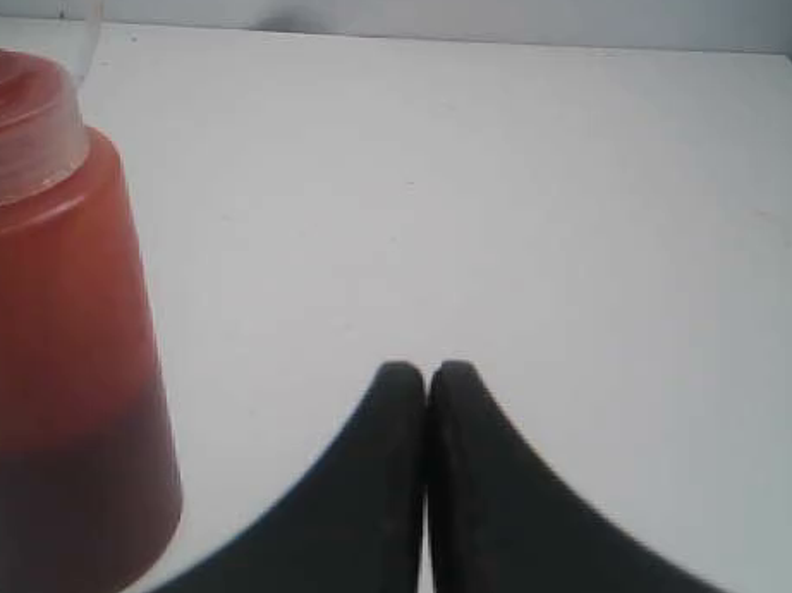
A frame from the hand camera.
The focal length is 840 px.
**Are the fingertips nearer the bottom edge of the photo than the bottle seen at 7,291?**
Yes.

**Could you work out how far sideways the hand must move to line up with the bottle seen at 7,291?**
10.1 centimetres left, more or less.

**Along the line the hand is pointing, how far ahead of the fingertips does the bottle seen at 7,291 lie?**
That'd be 9.4 centimetres.

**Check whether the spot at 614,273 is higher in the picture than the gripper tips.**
Yes.

